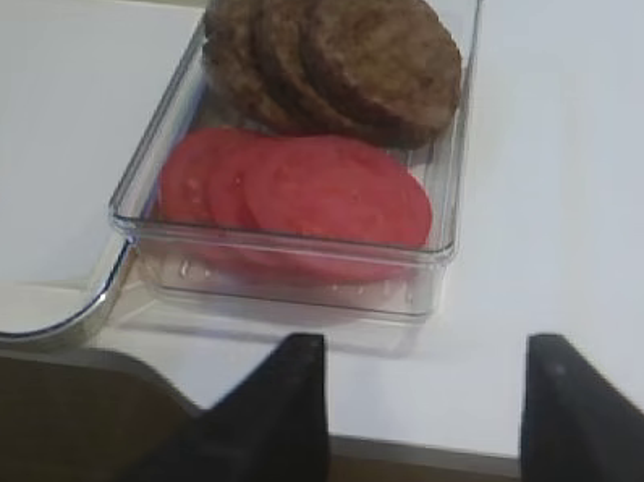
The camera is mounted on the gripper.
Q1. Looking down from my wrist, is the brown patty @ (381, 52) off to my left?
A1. yes

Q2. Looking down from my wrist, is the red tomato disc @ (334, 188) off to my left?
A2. yes

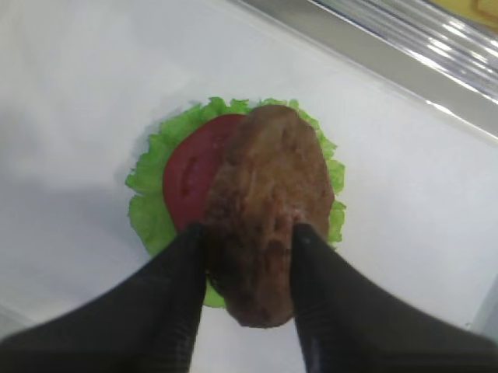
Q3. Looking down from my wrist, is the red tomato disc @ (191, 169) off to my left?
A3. yes

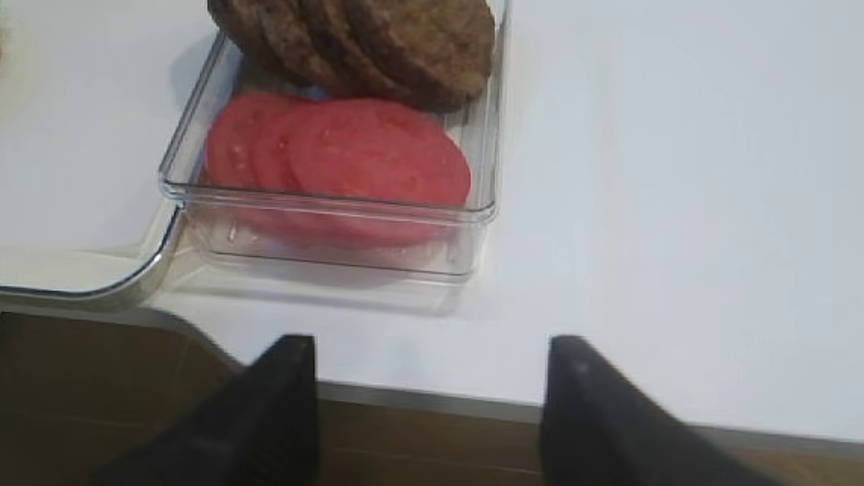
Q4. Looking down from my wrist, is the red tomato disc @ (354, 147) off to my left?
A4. yes

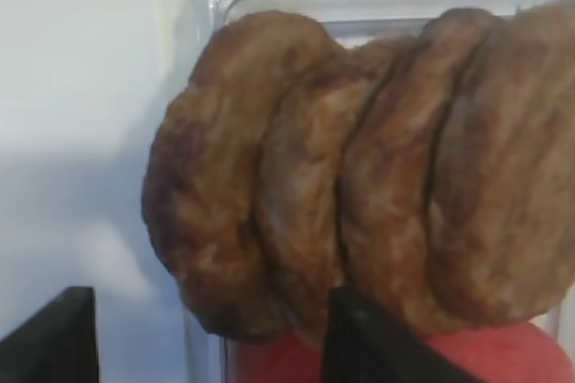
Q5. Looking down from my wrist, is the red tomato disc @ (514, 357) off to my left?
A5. no

